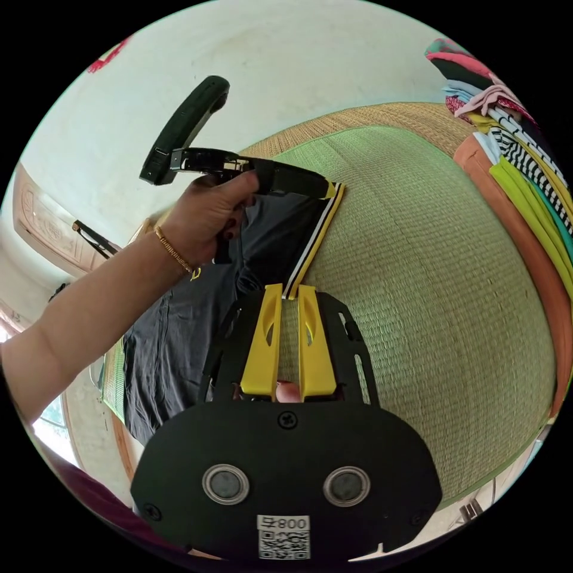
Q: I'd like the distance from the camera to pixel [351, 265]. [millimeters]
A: 186mm
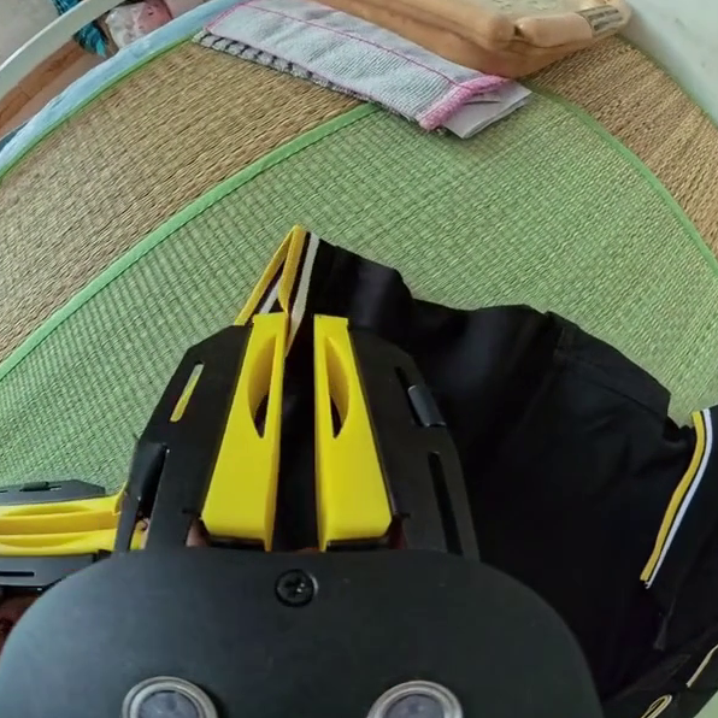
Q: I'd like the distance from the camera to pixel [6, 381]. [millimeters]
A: 198mm
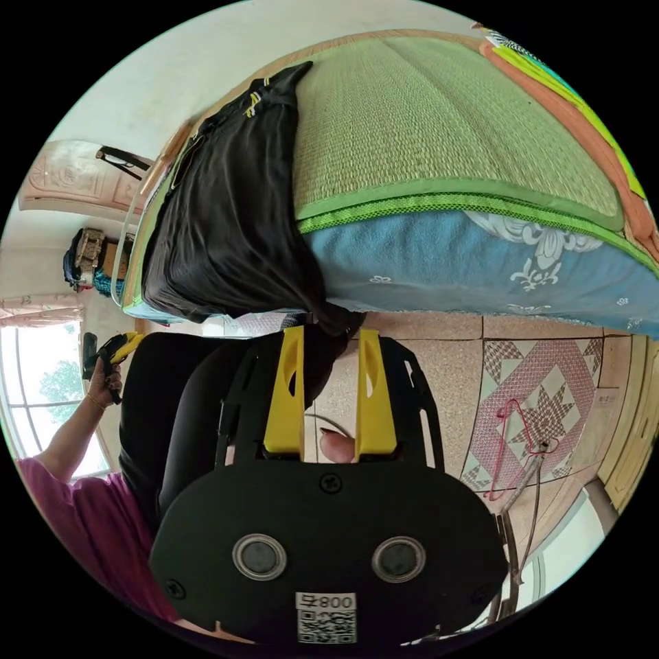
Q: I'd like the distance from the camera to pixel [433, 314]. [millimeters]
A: 571mm
